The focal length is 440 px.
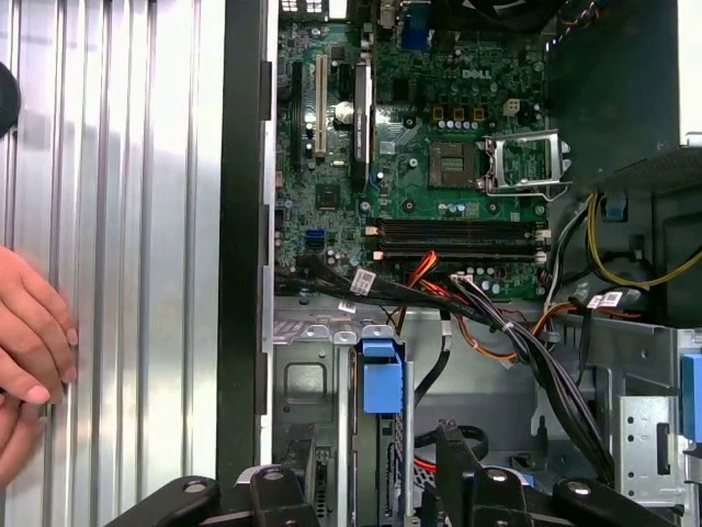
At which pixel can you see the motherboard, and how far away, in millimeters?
[439, 165], 382 millimeters

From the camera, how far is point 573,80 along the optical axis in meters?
0.36

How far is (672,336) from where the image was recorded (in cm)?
24.6

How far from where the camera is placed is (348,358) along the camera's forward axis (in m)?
0.24

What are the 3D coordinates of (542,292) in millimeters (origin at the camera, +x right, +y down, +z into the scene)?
(170, 21, 382)

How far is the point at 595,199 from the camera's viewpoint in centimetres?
37.7

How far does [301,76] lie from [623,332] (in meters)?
0.32

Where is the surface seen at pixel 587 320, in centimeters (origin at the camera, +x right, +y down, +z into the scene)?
(17.1, 3.7, 31.1)

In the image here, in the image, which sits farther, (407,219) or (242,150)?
(407,219)

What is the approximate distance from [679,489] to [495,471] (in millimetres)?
206

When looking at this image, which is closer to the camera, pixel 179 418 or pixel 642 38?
pixel 642 38

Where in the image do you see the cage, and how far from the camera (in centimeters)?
[308, 379], 38.3 centimeters

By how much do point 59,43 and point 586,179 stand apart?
47.0cm

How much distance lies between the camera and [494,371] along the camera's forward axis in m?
0.40

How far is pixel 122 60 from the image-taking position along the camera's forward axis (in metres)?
0.39

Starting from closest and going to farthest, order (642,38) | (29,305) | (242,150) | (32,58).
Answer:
(242,150)
(642,38)
(29,305)
(32,58)

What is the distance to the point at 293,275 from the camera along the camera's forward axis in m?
0.34

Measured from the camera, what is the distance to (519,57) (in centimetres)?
39.0

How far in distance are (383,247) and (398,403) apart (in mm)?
162
